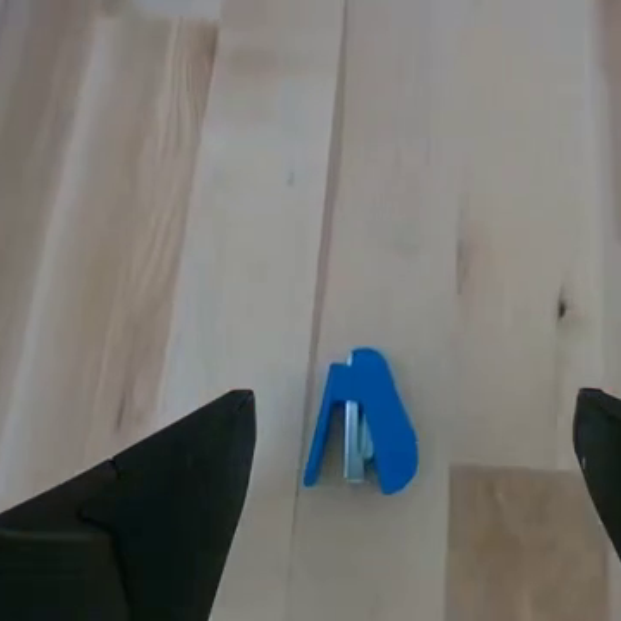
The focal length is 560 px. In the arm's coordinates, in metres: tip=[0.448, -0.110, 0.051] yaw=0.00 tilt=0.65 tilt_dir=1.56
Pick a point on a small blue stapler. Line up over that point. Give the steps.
Small blue stapler: pixel (363, 428)
Going straight down, the gripper lands at: (405, 433)
Offset right in the image ≈ -0.011 m
Offset up in the image ≈ 0.002 m
Image right, in the arm's axes = (cos(yaw), sin(yaw)) = (cos(0.00), sin(0.00)) = (1.000, 0.000)
Image up, in the arm's axes = (-sin(yaw), cos(yaw)) = (0.000, 1.000)
Move = offset right × image right + offset up × image up = -0.011 × (1.000, 0.000) + 0.002 × (0.000, 1.000) = (-0.011, 0.002) m
Goal = tip + move = (0.448, -0.110) + (-0.011, 0.002) = (0.437, -0.108) m
Distance to move = √((-0.011)² + 0.002²) = 0.011 m
Lined up before moving (within 0.02 m)? 0.011 < 0.02, so yes
